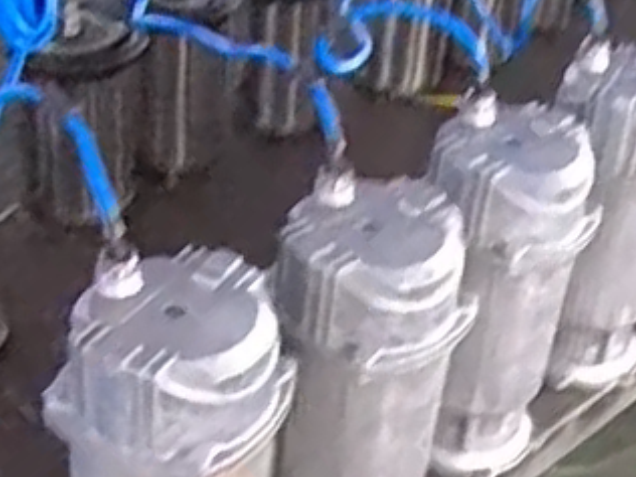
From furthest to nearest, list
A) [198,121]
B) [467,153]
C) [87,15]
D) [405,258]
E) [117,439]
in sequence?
[198,121]
[87,15]
[467,153]
[405,258]
[117,439]

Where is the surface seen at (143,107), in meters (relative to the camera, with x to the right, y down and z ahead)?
(-0.197, -0.148, 1.344)

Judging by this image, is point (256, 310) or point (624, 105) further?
point (624, 105)

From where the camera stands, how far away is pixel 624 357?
3.734 feet

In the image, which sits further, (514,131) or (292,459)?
(514,131)

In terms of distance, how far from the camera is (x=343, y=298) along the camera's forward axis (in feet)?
2.468

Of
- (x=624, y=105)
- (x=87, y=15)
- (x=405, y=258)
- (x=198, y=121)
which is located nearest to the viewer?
(x=405, y=258)

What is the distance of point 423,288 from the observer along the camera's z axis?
0.741 metres

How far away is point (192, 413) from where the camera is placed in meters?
0.668

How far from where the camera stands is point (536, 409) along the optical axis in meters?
1.081

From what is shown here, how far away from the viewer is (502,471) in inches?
39.92

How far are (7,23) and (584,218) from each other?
0.468 meters

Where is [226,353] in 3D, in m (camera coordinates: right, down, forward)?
(-0.051, 0.064, 0.662)

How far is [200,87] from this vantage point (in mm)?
1380

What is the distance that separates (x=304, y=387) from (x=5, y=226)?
57.5 centimetres

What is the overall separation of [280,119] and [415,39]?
210 mm

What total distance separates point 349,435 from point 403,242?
13.9cm

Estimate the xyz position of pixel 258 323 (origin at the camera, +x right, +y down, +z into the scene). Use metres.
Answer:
(-0.035, 0.050, 0.694)

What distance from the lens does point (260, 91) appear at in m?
1.455

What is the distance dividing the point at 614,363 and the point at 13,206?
63.7cm

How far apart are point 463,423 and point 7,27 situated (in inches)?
19.26

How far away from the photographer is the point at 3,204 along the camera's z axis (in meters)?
1.247

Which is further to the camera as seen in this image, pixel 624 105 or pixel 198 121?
pixel 198 121
